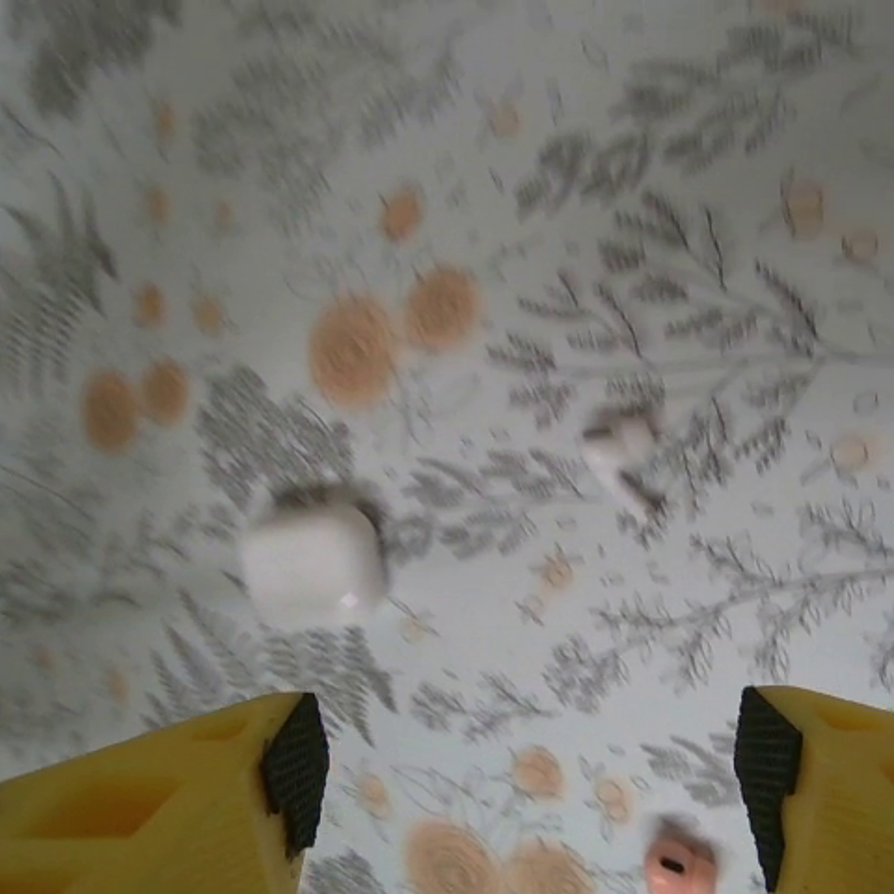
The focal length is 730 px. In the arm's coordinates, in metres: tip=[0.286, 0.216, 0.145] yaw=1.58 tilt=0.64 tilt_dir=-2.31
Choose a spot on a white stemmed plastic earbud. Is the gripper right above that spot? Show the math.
White stemmed plastic earbud: at (615, 447)
Where the gripper would land: (744, 558)
Gap right in the image ~ -0.035 m
Gap up in the image ~ 0.032 m
Image right, in the arm's axes = (cos(yaw), sin(yaw)) = (cos(1.58), sin(1.58)) = (-0.009, 1.000)
Image up, in the arm's axes = (-sin(yaw), cos(yaw)) = (-1.000, -0.009)
Move = gap right * image right + gap up * image up = -0.035 * (-0.009, 1.000) + 0.032 * (-1.000, -0.009) = (-0.032, -0.035) m
Goal = tip + move = (0.286, 0.216) + (-0.032, -0.035) = (0.254, 0.181) m
Distance to move = sqrt((-0.032)**2 + (-0.035)**2) = 0.047 m
Lined up (within 0.02 m)? 0.047 >= 0.02, so no
